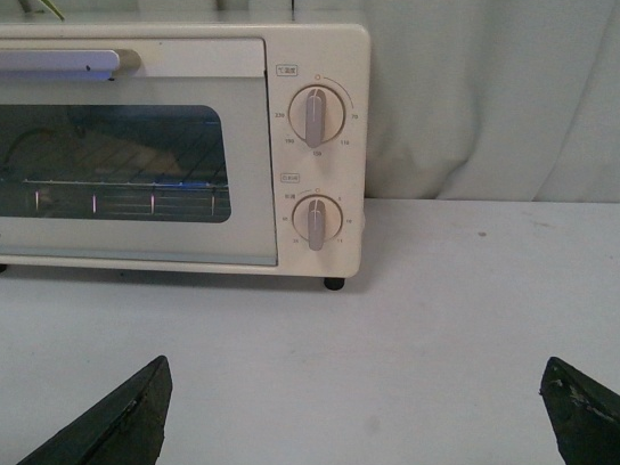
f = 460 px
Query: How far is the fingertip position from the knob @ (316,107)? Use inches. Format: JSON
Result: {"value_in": 8.5}
